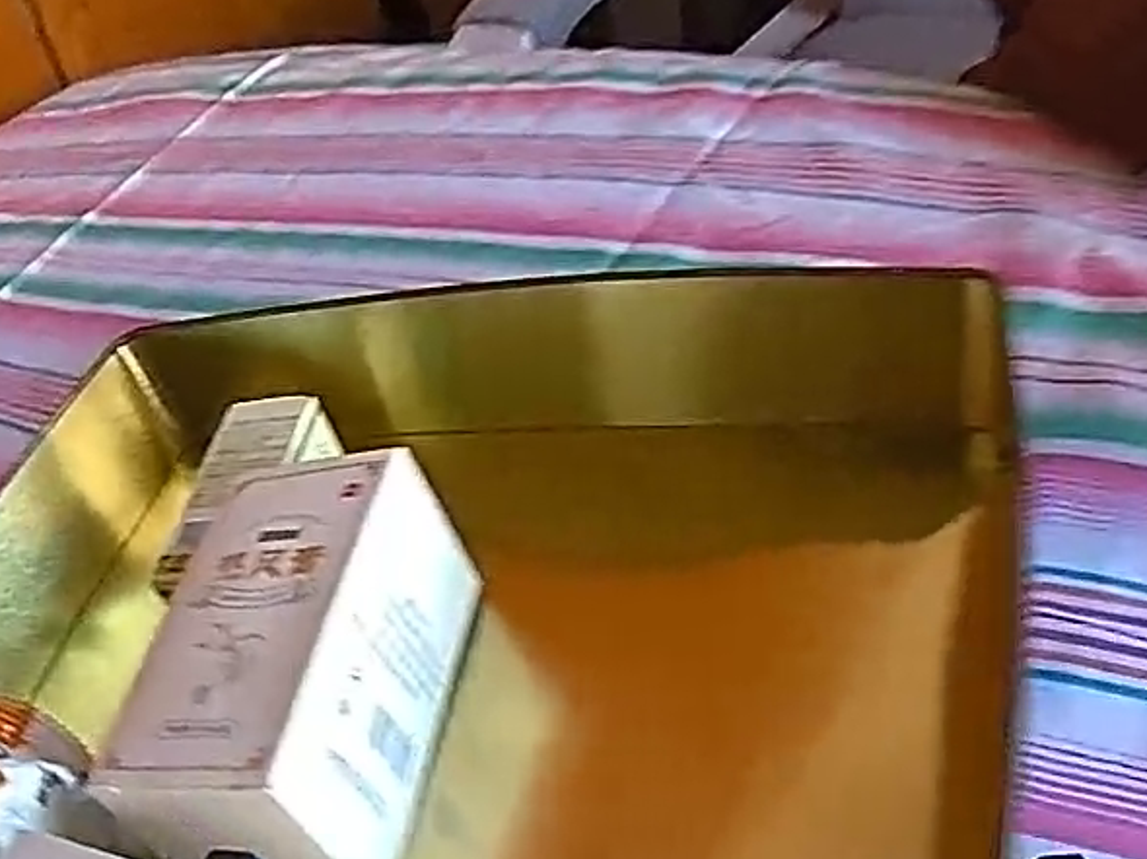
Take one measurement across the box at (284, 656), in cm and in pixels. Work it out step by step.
Actual size ≈ 6.9 cm
Opposite edges: (163, 621), (446, 705)
Apparent size = √((446 − 163)² + (705 − 621)²) = 295 px
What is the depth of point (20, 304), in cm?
50.5
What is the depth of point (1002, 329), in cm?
26.6
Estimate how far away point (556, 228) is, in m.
0.43
